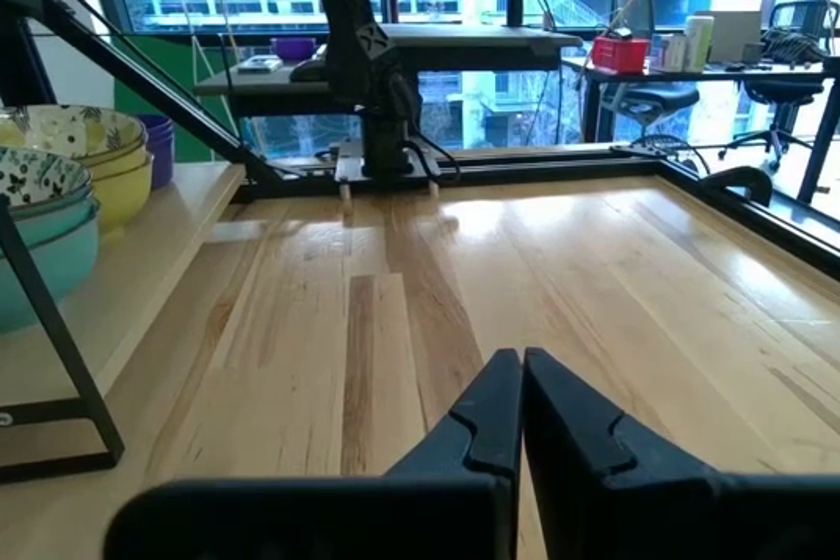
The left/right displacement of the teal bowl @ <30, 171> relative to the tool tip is 0.285 metres to the left.
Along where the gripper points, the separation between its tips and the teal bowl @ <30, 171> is 0.220 metres.
